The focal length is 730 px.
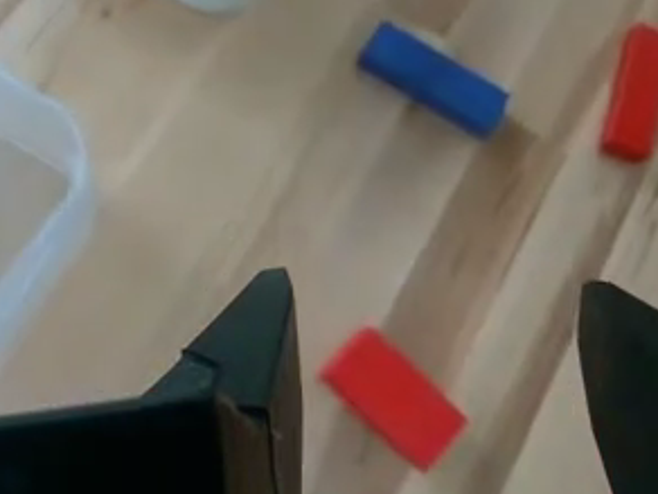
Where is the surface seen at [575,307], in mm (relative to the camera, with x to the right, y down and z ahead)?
(126, 31, 361)

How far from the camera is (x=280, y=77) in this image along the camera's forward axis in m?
0.364

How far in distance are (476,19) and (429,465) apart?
0.228 meters

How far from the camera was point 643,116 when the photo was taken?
36.6 cm

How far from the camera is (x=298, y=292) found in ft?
1.143

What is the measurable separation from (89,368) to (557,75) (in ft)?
0.893

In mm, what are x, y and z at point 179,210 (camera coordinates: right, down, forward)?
(-67, -17, 349)

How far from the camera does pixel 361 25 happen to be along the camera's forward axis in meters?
0.373

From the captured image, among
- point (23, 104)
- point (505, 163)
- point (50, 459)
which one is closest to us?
point (50, 459)

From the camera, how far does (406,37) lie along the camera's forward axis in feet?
1.177

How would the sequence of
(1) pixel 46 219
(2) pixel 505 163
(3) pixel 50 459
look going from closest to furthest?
(3) pixel 50 459 < (1) pixel 46 219 < (2) pixel 505 163

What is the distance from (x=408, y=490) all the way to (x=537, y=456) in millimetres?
64

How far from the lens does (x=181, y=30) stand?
0.362m

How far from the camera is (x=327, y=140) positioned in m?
0.361

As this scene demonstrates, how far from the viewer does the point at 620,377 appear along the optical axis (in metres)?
0.085

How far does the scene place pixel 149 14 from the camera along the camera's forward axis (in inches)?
14.23

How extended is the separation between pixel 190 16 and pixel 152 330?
15.1 centimetres

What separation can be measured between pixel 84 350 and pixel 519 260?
20.5 centimetres

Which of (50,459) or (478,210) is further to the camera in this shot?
(478,210)

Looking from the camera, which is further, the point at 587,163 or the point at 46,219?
the point at 587,163

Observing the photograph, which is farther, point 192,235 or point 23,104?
point 192,235

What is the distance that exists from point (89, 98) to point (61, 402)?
0.136 m

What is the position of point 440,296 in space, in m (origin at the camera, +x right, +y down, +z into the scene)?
(0.055, 0.024, 0.355)
